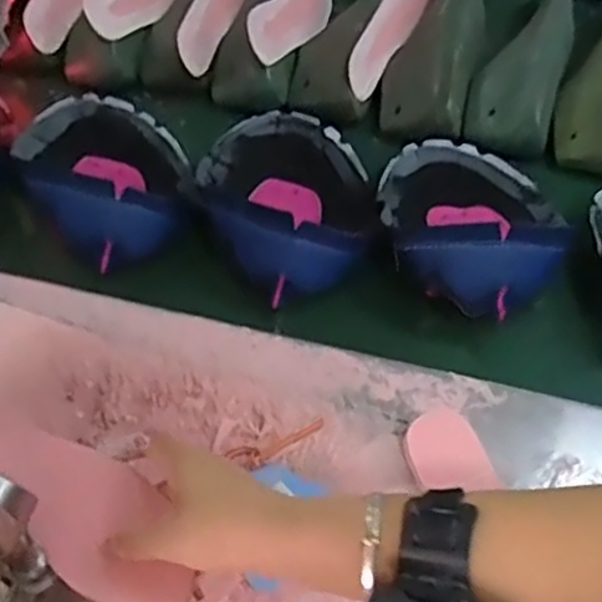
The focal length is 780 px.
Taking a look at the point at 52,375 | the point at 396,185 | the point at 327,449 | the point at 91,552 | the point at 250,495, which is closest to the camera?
the point at 250,495

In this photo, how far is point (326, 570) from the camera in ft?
1.284

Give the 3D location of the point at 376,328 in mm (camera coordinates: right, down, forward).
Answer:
(70, 28, 726)

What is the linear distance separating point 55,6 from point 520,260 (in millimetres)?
638

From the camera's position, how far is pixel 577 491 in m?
0.384

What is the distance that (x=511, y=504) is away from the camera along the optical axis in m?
0.381

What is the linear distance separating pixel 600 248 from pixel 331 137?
0.991 ft

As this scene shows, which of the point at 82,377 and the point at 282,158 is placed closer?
the point at 82,377

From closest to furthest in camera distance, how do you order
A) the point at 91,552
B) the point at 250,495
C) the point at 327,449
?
the point at 250,495, the point at 91,552, the point at 327,449

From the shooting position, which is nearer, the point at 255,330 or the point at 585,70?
the point at 255,330

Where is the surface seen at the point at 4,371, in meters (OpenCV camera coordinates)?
(-0.268, 0.066, 0.706)

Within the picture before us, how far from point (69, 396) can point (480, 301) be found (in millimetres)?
371

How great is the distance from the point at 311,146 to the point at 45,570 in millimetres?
537

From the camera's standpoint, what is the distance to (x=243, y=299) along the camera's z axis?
756 mm

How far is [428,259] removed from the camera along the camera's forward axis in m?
0.680

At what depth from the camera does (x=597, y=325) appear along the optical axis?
701 millimetres

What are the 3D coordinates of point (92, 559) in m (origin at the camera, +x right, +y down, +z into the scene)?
(-0.127, 0.158, 0.461)

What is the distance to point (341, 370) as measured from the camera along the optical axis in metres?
0.691

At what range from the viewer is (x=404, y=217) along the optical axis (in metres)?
0.757

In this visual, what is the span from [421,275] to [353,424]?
149mm

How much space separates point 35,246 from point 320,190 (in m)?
0.306

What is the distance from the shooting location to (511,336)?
28.08 inches

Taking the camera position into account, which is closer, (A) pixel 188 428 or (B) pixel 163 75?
(A) pixel 188 428
